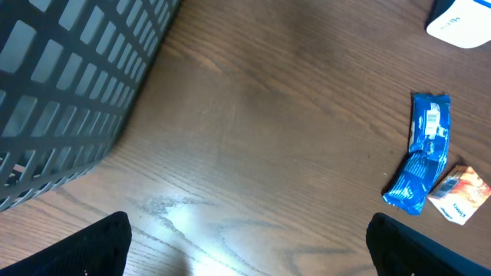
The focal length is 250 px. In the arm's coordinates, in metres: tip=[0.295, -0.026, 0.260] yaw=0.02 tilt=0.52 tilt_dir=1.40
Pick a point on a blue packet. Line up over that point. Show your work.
Blue packet: pixel (425, 164)
Going straight down, the gripper lands at: (225, 170)
Gap right in the picture ≈ 0.297 m
Gap up in the picture ≈ 0.011 m
Picture right, in the arm's axes = (cos(yaw), sin(yaw)) = (cos(0.02), sin(0.02)) = (1.000, 0.020)
Picture up, in the arm's axes = (-sin(yaw), cos(yaw)) = (-0.020, 1.000)
Move = gap right * picture right + gap up * picture up = 0.297 * (1.000, 0.020) + 0.011 * (-0.020, 1.000) = (0.297, 0.017) m
New position = tip + move = (0.295, -0.026) + (0.297, 0.017) = (0.592, -0.009) m
Distance to move = sqrt(0.297^2 + 0.017^2) = 0.297 m
Already lined up (within 0.02 m)? 0.297 >= 0.02, so no
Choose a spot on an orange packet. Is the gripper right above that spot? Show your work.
Orange packet: pixel (461, 192)
Going straight down, the gripper lands at: (225, 170)
Gap right in the picture ≈ 0.345 m
Gap up in the picture ≈ -0.030 m
Picture right, in the arm's axes = (cos(yaw), sin(yaw)) = (cos(0.02), sin(0.02)) = (1.000, 0.020)
Picture up, in the arm's axes = (-sin(yaw), cos(yaw)) = (-0.020, 1.000)
Move = gap right * picture right + gap up * picture up = 0.345 * (1.000, 0.020) + (-0.030) * (-0.020, 1.000) = (0.346, -0.023) m
New position = tip + move = (0.295, -0.026) + (0.346, -0.023) = (0.641, -0.049) m
Distance to move = sqrt(0.346^2 + (-0.023)^2) = 0.347 m
Lined up (within 0.02 m)? 0.347 >= 0.02, so no
